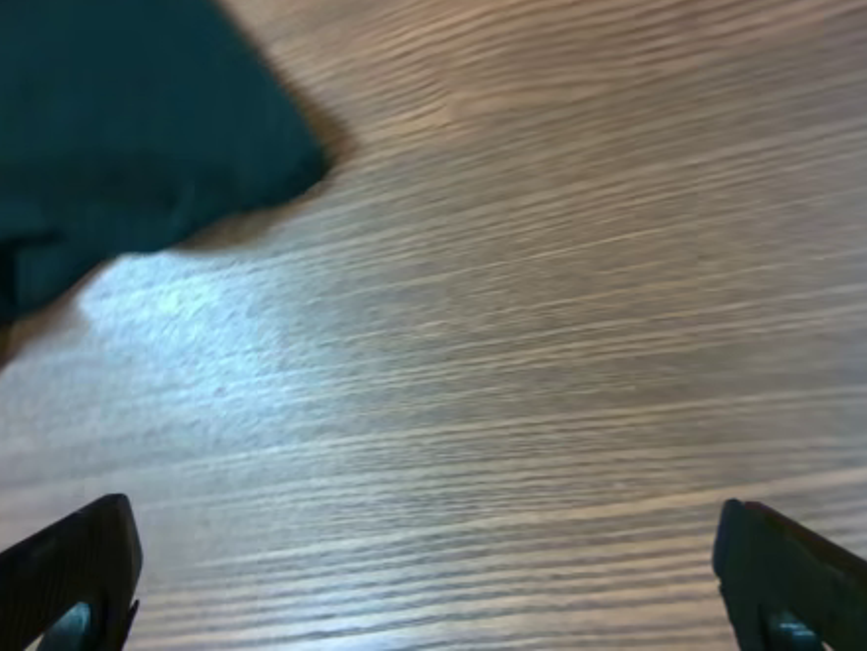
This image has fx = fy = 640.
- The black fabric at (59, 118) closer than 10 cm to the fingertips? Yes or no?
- No
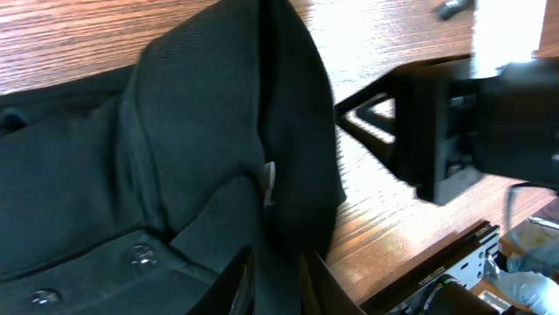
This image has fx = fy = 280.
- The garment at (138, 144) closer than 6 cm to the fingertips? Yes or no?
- No
